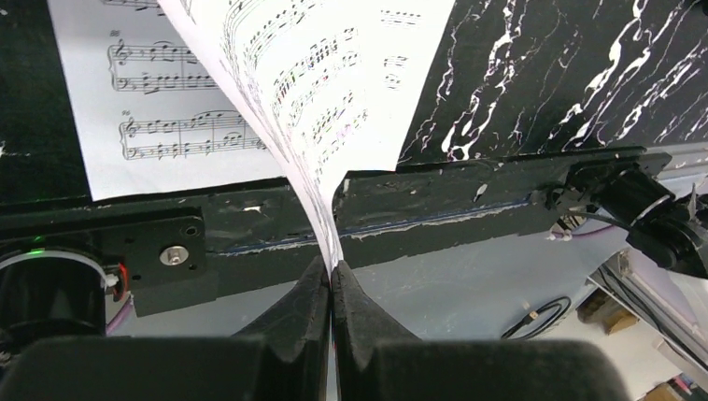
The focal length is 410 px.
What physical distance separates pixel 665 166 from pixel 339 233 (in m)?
0.490

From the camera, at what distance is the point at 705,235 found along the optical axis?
42.4 cm

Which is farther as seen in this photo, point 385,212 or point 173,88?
point 385,212

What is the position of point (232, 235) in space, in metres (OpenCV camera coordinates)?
(-0.095, 0.027, 0.311)

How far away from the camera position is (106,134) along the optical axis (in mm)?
212

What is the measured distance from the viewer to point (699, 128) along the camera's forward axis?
55.0 centimetres

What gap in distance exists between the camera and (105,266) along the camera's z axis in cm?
26.7

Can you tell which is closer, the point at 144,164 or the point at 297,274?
the point at 144,164

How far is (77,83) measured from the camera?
0.190 m

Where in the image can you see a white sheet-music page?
(321, 78)

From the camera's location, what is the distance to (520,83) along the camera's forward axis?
1.100 feet

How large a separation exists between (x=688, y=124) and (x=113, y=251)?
65.7cm

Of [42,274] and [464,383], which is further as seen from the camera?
[42,274]

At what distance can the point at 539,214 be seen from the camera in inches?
20.32

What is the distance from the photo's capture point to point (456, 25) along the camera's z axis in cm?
26.9

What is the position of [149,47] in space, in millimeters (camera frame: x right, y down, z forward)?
(-100, -75, 194)

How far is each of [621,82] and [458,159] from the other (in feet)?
0.601

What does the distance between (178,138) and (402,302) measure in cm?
37.7
